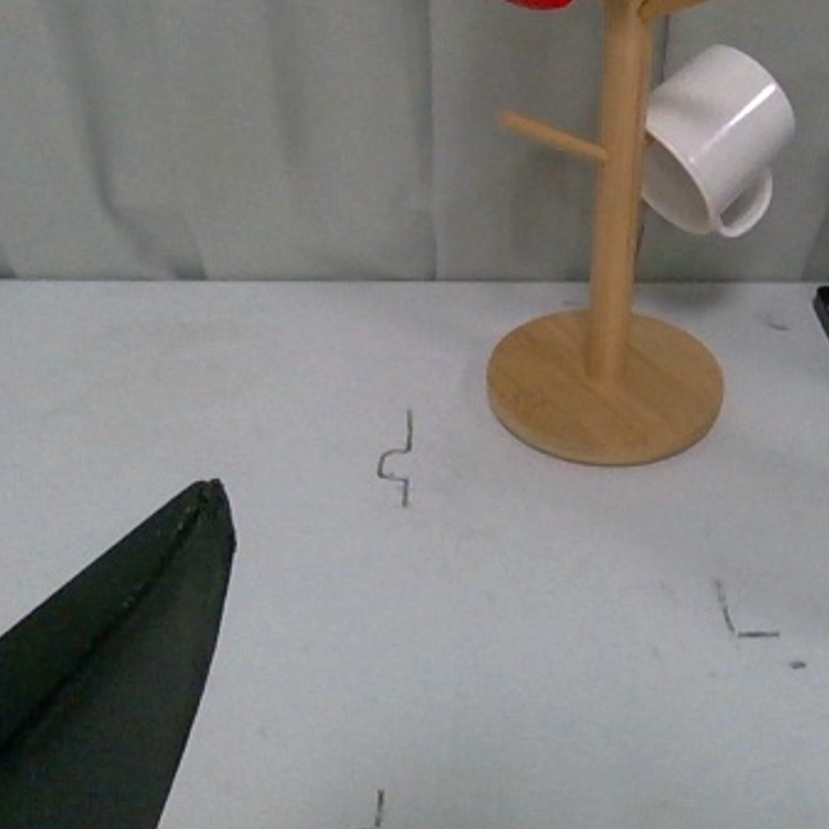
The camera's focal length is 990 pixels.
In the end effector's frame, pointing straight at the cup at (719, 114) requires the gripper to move down.
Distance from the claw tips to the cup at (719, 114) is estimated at 14.9 inches.
